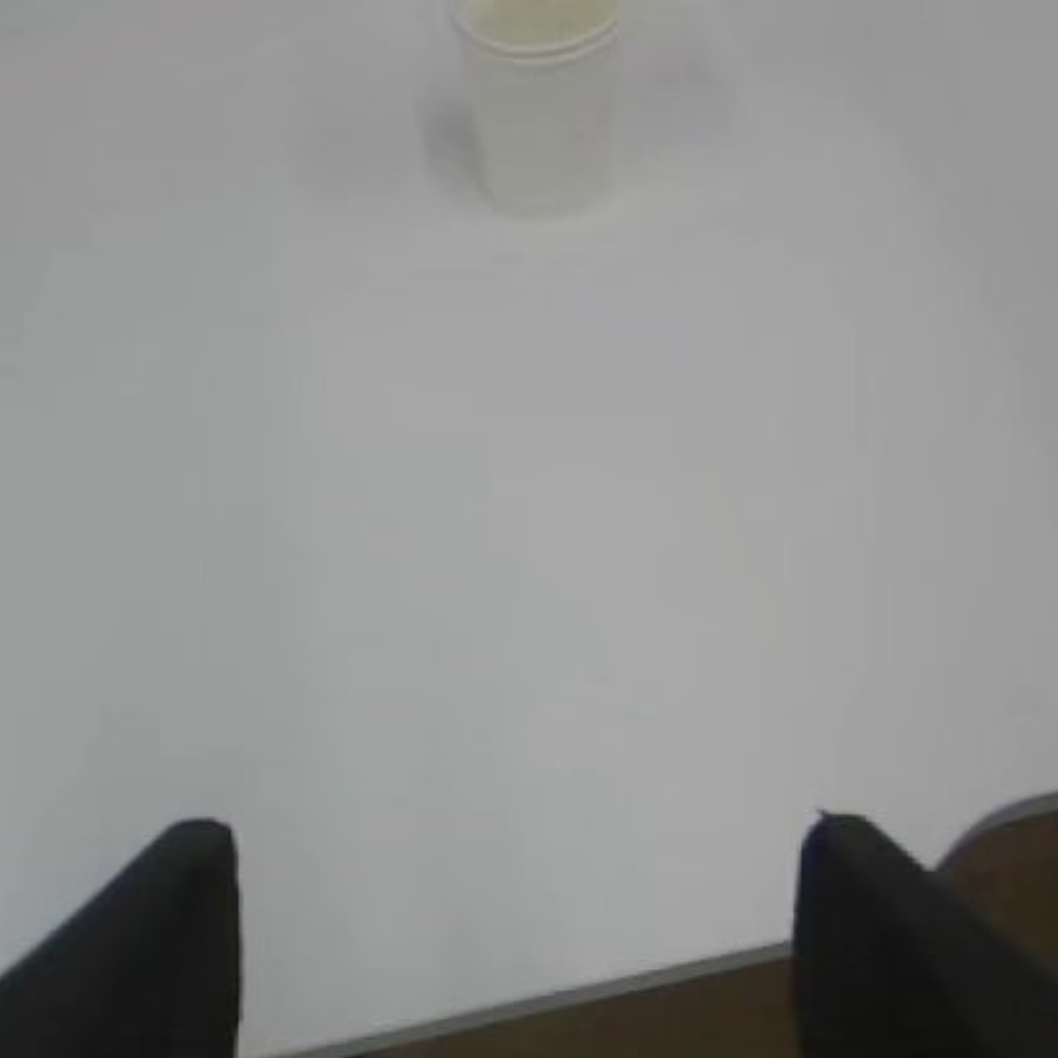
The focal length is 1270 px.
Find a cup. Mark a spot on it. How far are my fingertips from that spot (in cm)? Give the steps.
Where the fingertips would meet: at (516, 915), depth ≈ 12.0 cm
Cup: at (540, 58), depth ≈ 45.4 cm
Ahead = object depth − fingertip depth = 45.4 − 12.0 = 33.4 cm
Right of the fingertips ≈ 1.5 cm
Down from the fingertips ≈ -21.6 cm
Total distance = √(ahead² + right² + down²) = √(33.4² + 1.5² + (-21.6)²) = 39.8 cm
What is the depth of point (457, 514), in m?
0.444
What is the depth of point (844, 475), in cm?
43.9
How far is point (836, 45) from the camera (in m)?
0.566
